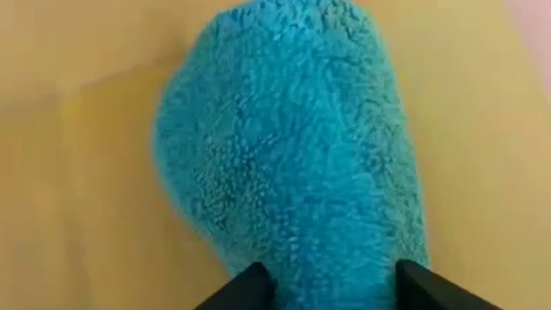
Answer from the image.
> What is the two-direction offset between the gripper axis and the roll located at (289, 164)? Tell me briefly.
Slide 1.1 centimetres to the left and 2.9 centimetres up.
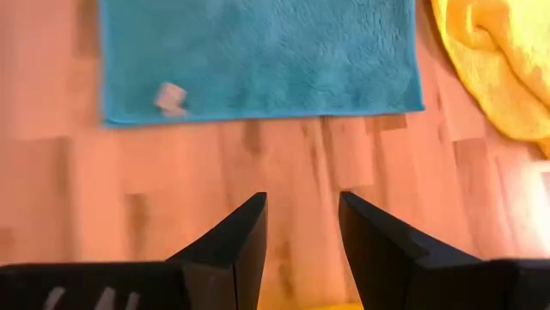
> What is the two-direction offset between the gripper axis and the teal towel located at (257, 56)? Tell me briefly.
Slide 3.1 centimetres to the left and 5.1 centimetres up.
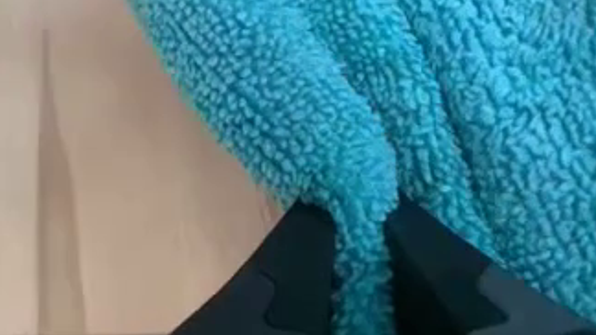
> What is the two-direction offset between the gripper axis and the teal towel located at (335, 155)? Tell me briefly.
Slide 0.4 centimetres to the left and 1.4 centimetres up.
